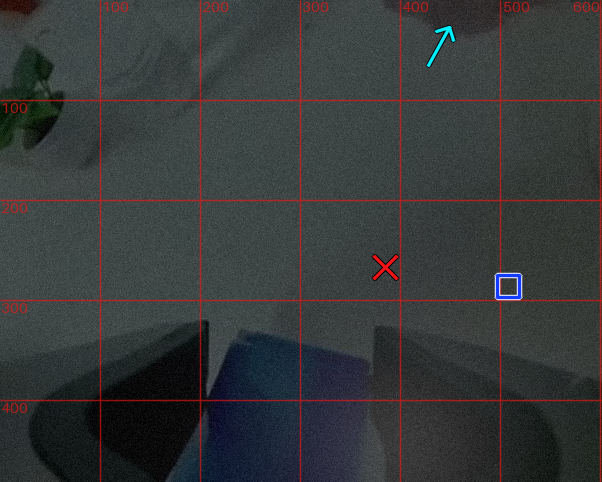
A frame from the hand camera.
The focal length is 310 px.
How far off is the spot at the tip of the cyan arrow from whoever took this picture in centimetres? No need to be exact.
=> 14
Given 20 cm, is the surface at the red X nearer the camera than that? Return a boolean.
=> true
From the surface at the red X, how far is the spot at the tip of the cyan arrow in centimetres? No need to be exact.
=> 14
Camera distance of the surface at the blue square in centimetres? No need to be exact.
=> 11
